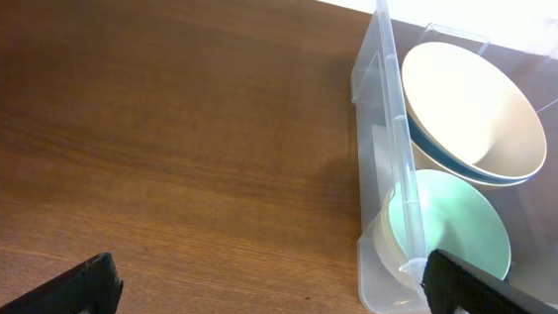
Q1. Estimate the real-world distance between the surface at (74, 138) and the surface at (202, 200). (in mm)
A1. Somewhere around 163 millimetres.

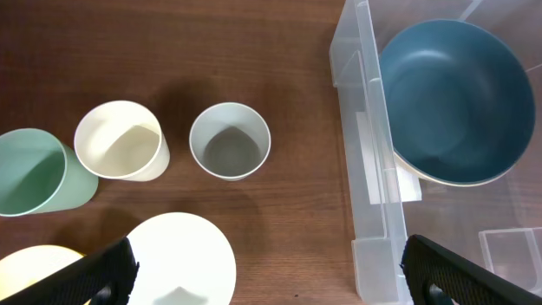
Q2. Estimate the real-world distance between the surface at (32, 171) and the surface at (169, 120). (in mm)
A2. Somewhere around 152 millimetres.

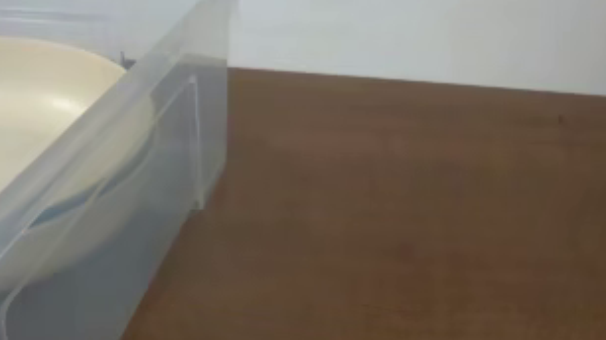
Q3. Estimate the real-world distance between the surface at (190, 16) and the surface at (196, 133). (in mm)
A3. Somewhere around 74 millimetres.

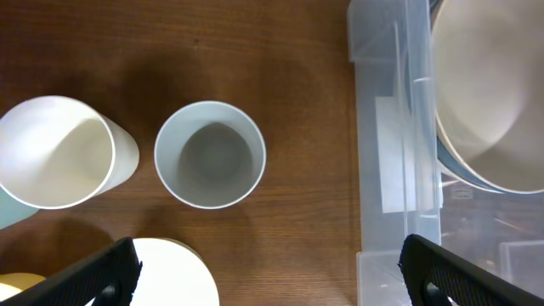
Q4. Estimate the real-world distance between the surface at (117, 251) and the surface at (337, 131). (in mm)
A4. Somewhere around 248 millimetres.

